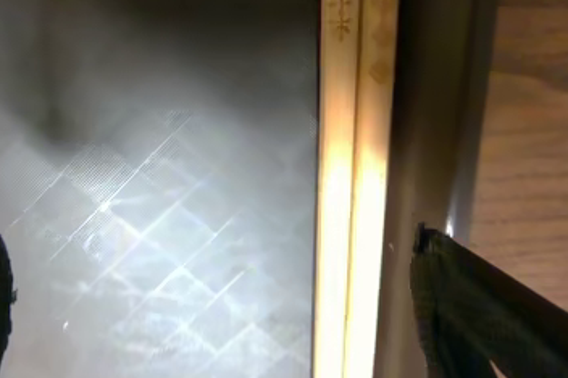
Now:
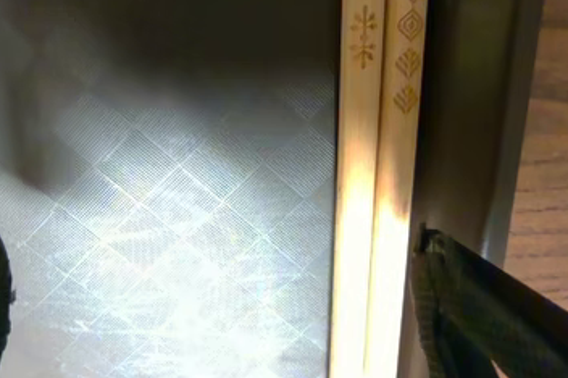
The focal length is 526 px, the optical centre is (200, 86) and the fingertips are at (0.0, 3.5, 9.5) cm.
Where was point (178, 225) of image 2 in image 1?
[173, 190]
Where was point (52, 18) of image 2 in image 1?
out of view
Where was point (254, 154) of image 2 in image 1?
[243, 123]
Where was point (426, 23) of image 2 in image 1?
[397, 0]
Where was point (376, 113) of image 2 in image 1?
[354, 83]
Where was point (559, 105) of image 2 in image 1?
[523, 79]
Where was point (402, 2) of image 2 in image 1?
out of view
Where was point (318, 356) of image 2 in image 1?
[304, 316]
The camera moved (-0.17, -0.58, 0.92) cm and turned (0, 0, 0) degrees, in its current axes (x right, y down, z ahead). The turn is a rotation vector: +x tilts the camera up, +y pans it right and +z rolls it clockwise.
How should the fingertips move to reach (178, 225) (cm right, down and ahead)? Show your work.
In image 1: (173, 190)
Lens distortion: small
Corrected for the turn = (173, 190) rotated by (0, 0, 0) degrees = (173, 190)
Parallax in y = 190 - 225 = -35 px
Pixels from centre = 190 - 86 = 104 px
Depth = (focal length × move down - pixels from centre × move ahead) / parallax = (526 × (-0.58) - 104 × 0.92) / (-35) = (-305.08 - 95.68) / (-35) = -400.76 / (-35) = 11.5 cm
Right of the camera = (x - centre x) × depth / focal length = (178 - 200) × 11.5 / 526 = -0.5 cm
Down from the camera = (y - centre y) × depth / focal length = (225 - 86) × 11.5 / 526 = 3.0 cm
Offset = (right, down, depth) - fingertips = (-0.5, 3.0, 11.5) - (0.0, 3.5, 9.5) = (-0.5, -0.5, 2.0) cm
Would closing now pinch that exact spot? no
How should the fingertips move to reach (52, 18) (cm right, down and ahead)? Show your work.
In image 1: out of view, so can't triangulate
Depth by eye ≈ 10.4 cm
Right of the camera = (x - centre x) × depth / focal length = (52 - 200) × 10.4 / 526 = -2.9 cm
Down from the camera = (y - centre y) × depth / focal length = (18 - 86) × 10.4 / 526 = -1.3 cm
Offset = (right, down, depth) - fingertips = (-2.9, -1.3, 10.4) - (0.0, 3.5, 9.5) = (-2.9, -4.8, 0.9) cm
Would closing now pinch that exact spot? no
